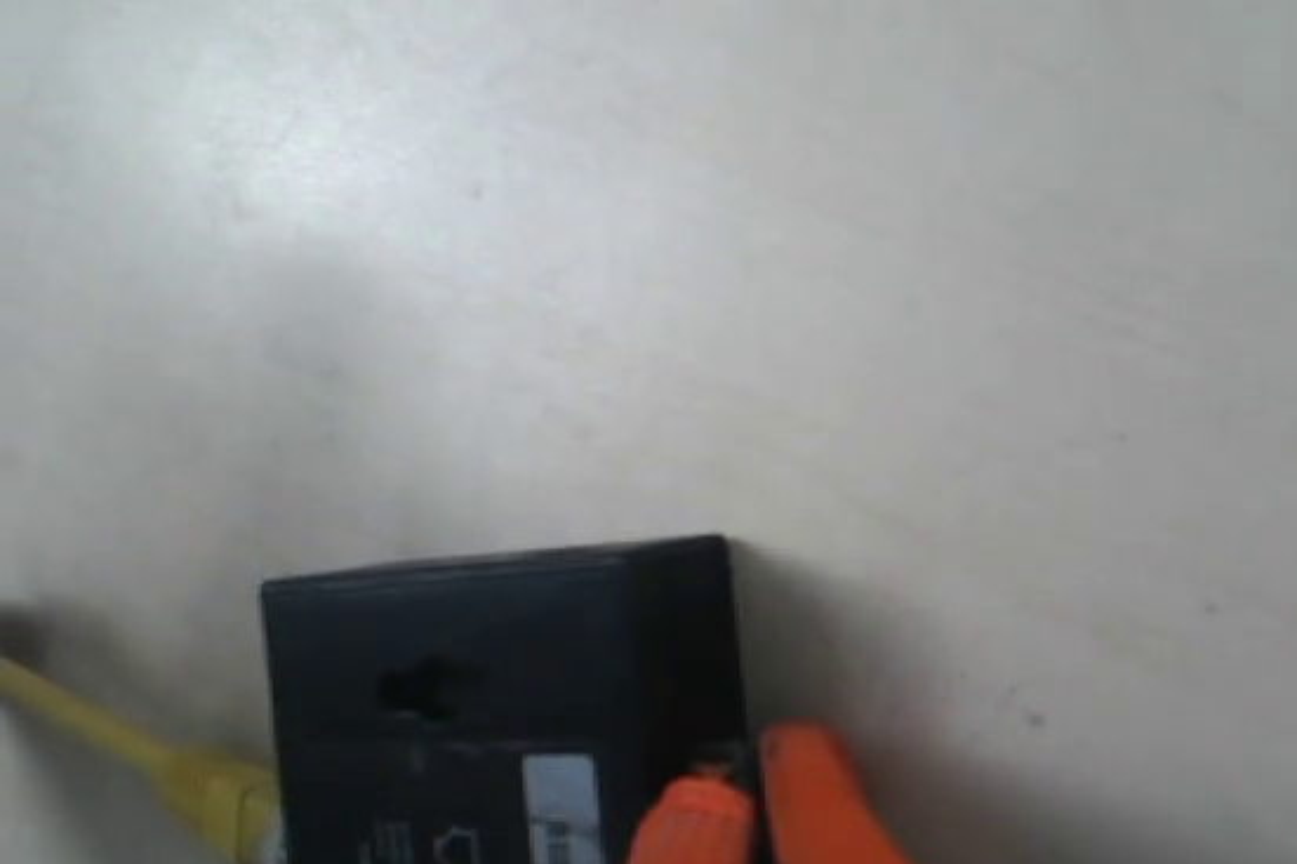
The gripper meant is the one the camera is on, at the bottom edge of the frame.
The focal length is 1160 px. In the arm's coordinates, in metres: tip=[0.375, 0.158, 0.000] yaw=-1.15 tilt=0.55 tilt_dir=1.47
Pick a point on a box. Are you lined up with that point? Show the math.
Box: at (471, 780)
Going straight down, the gripper lands at: (855, 774)
Offset right in the picture ≈ -0.023 m
Offset up in the picture ≈ 0.007 m
Picture right, in the arm's axes = (cos(yaw), sin(yaw)) = (cos(-1.15), sin(-1.15)) = (0.408, -0.913)
Picture up, in the arm's axes = (-sin(yaw), cos(yaw)) = (0.913, 0.408)
Move = offset right × picture right + offset up × picture up = -0.023 × (0.408, -0.913) + 0.007 × (0.913, 0.408) = (-0.003, 0.024) m
New position = tip + move = (0.375, 0.158) + (-0.003, 0.024) = (0.372, 0.182) m
Length of the move = √((-0.003)² + 0.024²) = 0.024 m
Lined up (within 0.02 m)? 0.024 ≥ 0.02, so no
